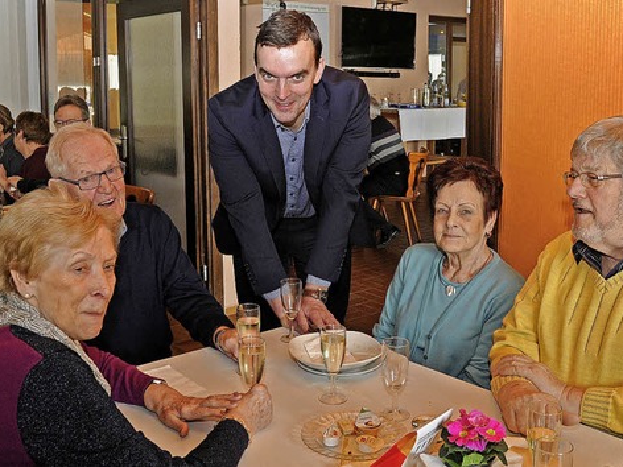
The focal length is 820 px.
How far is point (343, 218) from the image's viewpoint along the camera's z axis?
2873mm

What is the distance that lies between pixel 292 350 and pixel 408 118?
937 centimetres

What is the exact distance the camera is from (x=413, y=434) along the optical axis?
139 centimetres

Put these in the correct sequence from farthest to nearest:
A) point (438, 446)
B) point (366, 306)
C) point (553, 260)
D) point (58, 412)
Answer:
point (366, 306)
point (553, 260)
point (438, 446)
point (58, 412)

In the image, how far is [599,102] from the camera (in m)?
2.84

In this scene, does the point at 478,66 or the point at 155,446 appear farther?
the point at 478,66

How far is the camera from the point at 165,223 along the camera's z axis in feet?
8.57

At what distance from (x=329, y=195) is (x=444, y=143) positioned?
10.6 m

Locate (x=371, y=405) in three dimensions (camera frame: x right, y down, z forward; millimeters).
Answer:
(135, 386, 1841)

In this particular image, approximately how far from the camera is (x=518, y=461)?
1.49m

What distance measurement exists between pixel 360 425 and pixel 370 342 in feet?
1.86

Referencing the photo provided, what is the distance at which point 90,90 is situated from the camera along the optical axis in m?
8.03

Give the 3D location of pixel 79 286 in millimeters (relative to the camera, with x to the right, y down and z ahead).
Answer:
(-444, 102, 1572)

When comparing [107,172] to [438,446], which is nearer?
[438,446]

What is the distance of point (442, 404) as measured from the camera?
5.99 ft

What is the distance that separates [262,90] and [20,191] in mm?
2831

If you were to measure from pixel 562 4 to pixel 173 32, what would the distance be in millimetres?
3172

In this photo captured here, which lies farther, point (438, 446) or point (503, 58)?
point (503, 58)

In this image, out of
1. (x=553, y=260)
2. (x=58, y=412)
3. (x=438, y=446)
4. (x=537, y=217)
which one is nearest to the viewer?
(x=58, y=412)

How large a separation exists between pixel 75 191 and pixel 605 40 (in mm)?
1820

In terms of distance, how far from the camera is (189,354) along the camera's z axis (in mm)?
2229

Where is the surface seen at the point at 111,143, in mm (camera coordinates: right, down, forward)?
(-614, -277, 2519)

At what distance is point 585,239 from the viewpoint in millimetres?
1922
